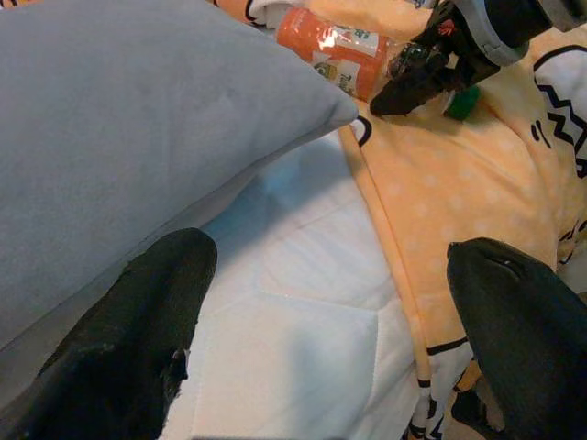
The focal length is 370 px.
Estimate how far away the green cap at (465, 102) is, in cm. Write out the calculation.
Physical size ≈ 2.1 cm
Opposite edges: (453, 96), (474, 108)
Apparent size = sqrt((474 - 453)^2 + (108 - 96)^2) = 24 px
Depth = focal length * physical size / apparent size = 370 * 2.1 / 24 = 32.4 cm
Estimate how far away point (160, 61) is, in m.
0.195
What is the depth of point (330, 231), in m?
0.294
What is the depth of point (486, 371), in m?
0.082
